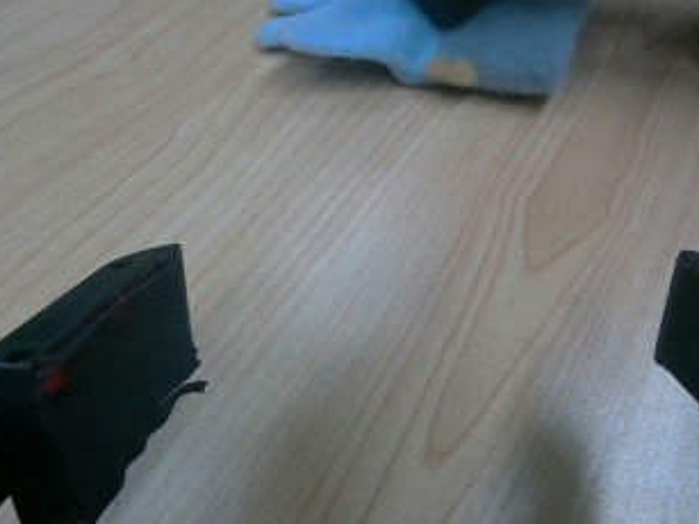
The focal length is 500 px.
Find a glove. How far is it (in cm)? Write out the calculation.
Location: (356, 19)
Edge pixels: (273, 20), (572, 45)
Size in pixels = sqrt((572 - 273)**2 + (45 - 20)**2) = 300 px
Real size ~ 11.4 cm
Distance = focal length * real size / size in pixels = 500 * 11.4 / 300 = 19.0 cm
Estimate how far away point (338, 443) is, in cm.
11.3
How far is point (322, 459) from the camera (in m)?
0.111
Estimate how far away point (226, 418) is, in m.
0.117
